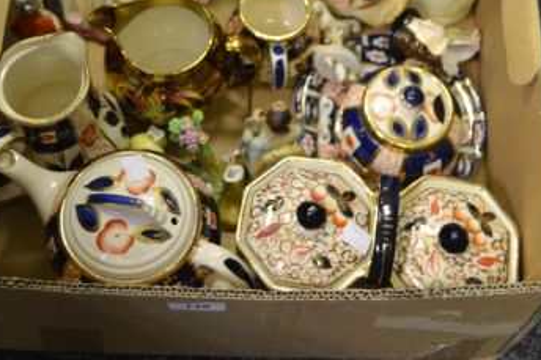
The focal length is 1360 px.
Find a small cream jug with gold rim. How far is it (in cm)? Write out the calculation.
Pixel: (57, 101)
Endpoints: (13, 46), (99, 156)
Span in the image = sqrt((99 - 13)^2 + (156 - 46)^2) = 140 px
True span: about 11.0 cm
Distance = focal length * true span / span in the image = 1360 * 11.0 / 140 = 106.9 cm
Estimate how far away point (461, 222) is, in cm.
104.5
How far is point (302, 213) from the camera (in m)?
1.017
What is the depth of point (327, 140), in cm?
110.1
